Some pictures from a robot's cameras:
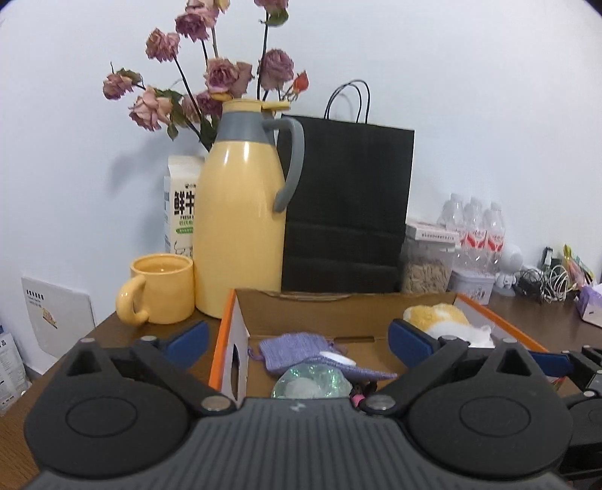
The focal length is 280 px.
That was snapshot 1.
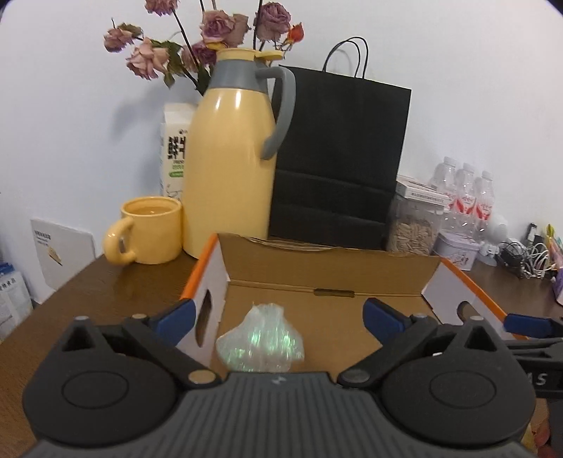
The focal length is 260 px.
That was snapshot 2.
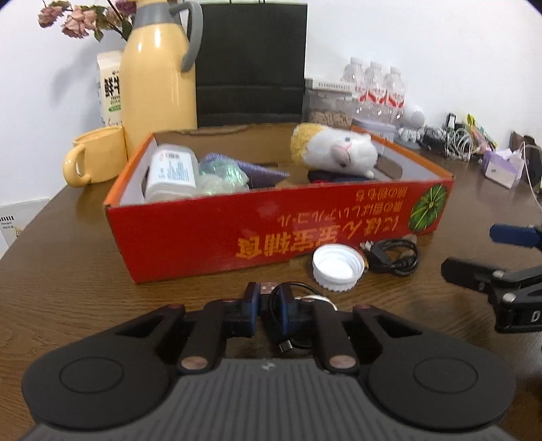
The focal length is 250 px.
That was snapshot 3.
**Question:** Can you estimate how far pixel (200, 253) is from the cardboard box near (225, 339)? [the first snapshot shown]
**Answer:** roughly 19.0 cm

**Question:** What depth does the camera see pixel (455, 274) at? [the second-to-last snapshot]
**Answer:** roughly 30.1 cm

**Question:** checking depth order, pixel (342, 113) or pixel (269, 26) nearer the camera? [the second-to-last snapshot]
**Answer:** pixel (269, 26)

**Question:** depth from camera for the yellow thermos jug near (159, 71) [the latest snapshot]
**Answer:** roughly 31.0 cm

